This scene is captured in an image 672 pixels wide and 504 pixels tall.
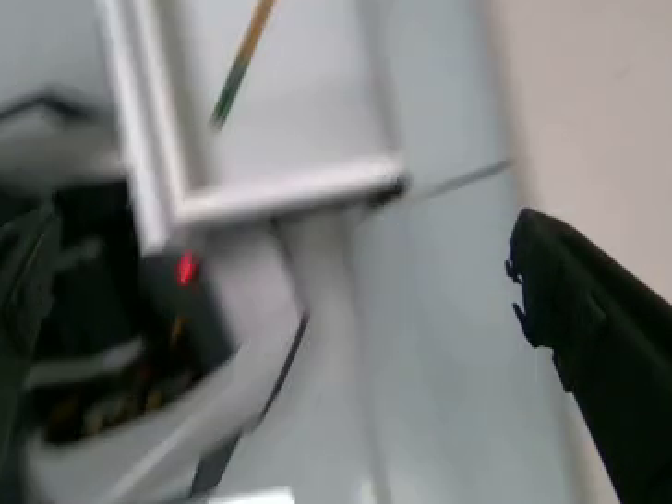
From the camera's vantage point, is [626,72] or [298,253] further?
[298,253]

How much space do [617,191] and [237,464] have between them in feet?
2.44

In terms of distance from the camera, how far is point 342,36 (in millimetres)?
580

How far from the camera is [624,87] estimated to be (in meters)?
0.23

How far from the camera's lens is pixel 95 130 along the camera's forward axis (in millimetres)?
706

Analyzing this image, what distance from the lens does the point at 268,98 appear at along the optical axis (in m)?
0.59

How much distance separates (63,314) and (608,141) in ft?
2.24

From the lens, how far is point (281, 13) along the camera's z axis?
22.96 inches

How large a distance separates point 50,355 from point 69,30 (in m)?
0.50

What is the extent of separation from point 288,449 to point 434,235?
1.762 feet

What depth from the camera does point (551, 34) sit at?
0.23 meters

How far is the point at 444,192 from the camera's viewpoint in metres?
0.39

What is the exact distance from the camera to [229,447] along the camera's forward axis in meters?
0.77

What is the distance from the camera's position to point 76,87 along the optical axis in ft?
2.89

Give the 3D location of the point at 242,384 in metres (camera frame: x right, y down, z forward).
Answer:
(-0.118, 0.165, 0.740)

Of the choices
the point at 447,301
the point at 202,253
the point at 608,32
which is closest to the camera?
the point at 608,32

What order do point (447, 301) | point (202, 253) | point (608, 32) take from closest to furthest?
point (608, 32), point (447, 301), point (202, 253)

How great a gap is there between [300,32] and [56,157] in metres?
0.34

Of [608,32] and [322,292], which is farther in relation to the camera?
[322,292]

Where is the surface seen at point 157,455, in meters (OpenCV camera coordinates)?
(-0.225, 0.256, 0.738)

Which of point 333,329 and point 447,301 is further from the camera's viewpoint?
point 333,329

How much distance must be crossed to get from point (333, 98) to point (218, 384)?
0.38 m

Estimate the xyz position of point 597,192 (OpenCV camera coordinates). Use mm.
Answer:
(93, -22, 233)
